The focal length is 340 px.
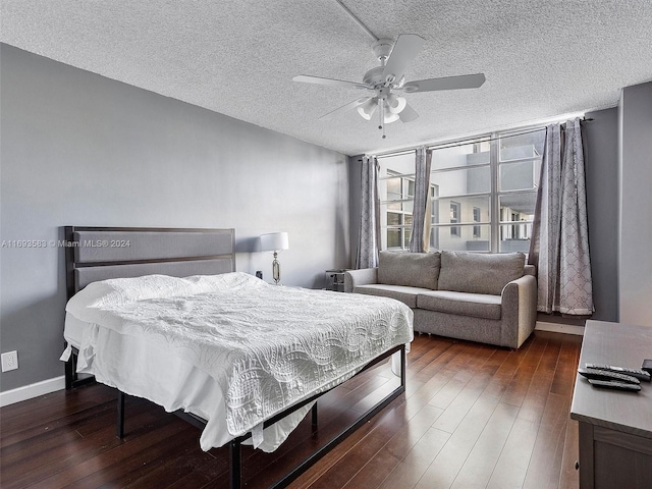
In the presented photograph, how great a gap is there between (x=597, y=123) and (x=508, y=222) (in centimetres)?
142

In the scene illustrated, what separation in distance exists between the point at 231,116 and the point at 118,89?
47.0 inches

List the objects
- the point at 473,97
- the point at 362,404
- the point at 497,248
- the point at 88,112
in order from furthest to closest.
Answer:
the point at 497,248 → the point at 473,97 → the point at 88,112 → the point at 362,404

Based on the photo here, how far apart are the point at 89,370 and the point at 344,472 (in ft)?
5.98

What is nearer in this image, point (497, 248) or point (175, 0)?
point (175, 0)

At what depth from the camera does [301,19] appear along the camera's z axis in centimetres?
217

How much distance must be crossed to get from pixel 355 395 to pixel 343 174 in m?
3.99

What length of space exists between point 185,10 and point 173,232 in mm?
1920

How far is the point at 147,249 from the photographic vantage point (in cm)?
312

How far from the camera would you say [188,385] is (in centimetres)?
150

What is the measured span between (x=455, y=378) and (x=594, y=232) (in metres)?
2.56

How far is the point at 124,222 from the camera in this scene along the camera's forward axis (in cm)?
303

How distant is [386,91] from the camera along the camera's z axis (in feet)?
7.97

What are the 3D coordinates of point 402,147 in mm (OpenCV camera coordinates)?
(1191, -1507, 5316)

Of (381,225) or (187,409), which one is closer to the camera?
(187,409)

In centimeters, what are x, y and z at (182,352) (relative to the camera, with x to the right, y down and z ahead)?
(-64, 49, 154)

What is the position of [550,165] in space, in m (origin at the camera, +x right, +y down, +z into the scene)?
(2.64, -0.93, 4.03)

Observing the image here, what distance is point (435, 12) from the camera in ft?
6.91

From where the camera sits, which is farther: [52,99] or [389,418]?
[52,99]

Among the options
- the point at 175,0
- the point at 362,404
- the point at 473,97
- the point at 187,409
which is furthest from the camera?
the point at 473,97

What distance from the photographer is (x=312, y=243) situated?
5.11 m

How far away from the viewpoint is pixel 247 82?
3.06 m

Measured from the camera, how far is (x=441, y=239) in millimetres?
5273
